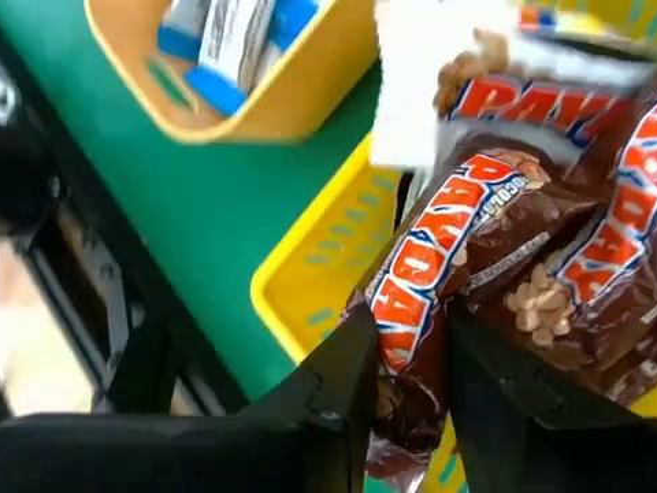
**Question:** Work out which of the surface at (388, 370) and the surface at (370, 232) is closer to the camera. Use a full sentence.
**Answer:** The nearer to the camera, of the surface at (388, 370) and the surface at (370, 232), is the surface at (388, 370).

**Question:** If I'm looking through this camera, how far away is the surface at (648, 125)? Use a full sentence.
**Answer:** From where the picture was taken, the surface at (648, 125) is about 88 mm away.

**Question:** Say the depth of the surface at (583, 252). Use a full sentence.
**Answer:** The surface at (583, 252) lies at roughly 96 mm from the camera.

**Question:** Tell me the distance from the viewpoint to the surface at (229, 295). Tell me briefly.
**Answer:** The surface at (229, 295) is at a depth of 233 mm.

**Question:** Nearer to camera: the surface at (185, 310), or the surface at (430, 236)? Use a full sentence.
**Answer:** In the depth comparison of the surface at (185, 310) and the surface at (430, 236), the closer one is the surface at (430, 236).

